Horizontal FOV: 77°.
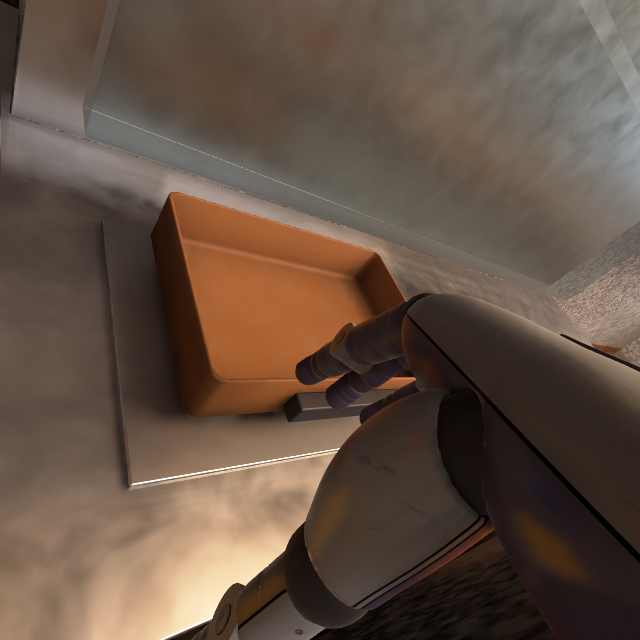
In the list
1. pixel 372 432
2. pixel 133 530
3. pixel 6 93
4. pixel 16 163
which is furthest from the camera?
pixel 6 93

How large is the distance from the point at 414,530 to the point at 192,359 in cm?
20.6

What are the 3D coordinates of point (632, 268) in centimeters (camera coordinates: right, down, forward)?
(257.2, -42.4, 327.8)

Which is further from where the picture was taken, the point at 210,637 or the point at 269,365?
the point at 269,365

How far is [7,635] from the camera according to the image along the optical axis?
17.9 centimetres

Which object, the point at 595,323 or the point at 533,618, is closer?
the point at 533,618

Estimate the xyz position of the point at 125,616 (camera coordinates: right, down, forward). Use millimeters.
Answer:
(-100, 153, 206)

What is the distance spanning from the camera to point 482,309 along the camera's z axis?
0.10m

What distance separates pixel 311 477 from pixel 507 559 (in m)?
1.07

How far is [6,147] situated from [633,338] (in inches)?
279.72

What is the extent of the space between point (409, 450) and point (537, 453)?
0.02 metres

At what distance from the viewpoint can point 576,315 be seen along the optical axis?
3.79 meters

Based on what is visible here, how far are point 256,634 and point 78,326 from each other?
257mm

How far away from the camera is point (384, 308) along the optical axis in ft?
1.55

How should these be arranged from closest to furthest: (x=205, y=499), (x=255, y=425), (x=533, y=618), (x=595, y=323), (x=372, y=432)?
(x=372, y=432) < (x=205, y=499) < (x=255, y=425) < (x=533, y=618) < (x=595, y=323)

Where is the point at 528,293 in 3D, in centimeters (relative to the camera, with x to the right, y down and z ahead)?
(59.5, -7.6, 113.6)

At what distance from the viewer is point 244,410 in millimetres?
281

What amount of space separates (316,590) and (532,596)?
0.05 m

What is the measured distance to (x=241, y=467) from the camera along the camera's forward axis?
0.29 metres

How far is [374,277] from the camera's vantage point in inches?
19.24

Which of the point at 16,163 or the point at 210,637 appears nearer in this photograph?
the point at 210,637

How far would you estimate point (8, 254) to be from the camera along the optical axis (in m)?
0.29

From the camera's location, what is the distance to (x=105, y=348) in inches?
11.43
